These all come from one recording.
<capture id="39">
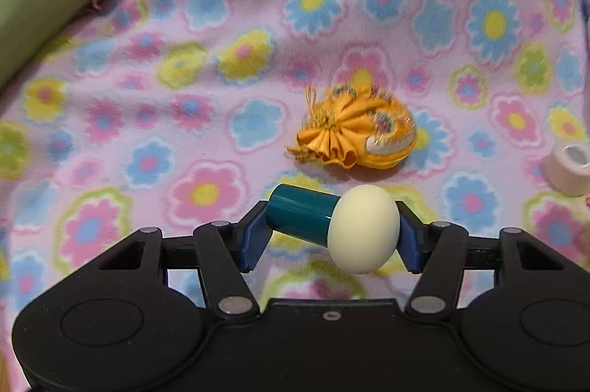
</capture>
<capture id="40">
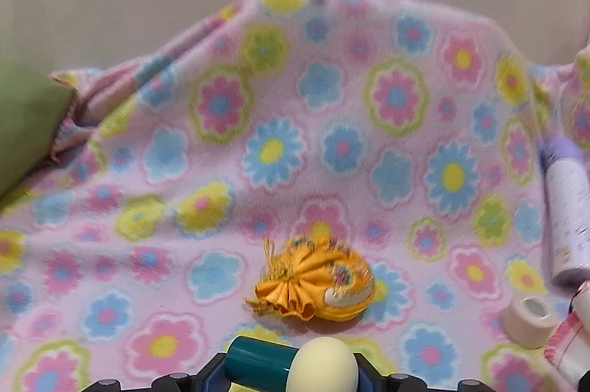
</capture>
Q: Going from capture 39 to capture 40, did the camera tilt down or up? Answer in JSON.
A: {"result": "up"}
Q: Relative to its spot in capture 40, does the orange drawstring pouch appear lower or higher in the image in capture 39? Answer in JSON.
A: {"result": "higher"}
